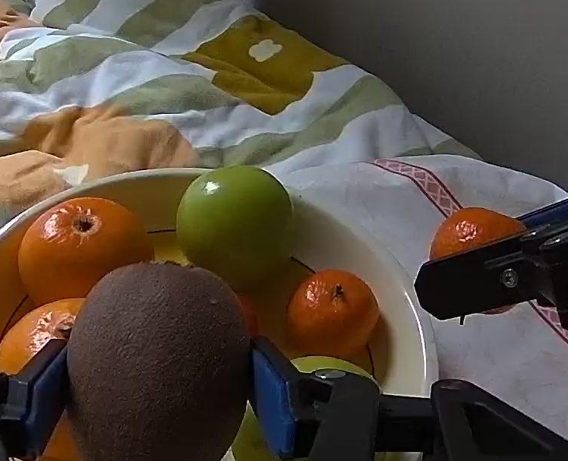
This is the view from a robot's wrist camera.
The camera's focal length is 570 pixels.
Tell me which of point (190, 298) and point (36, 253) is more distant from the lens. point (36, 253)
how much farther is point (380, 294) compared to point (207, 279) around 0.107 metres
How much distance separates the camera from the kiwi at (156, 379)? around 0.121 metres
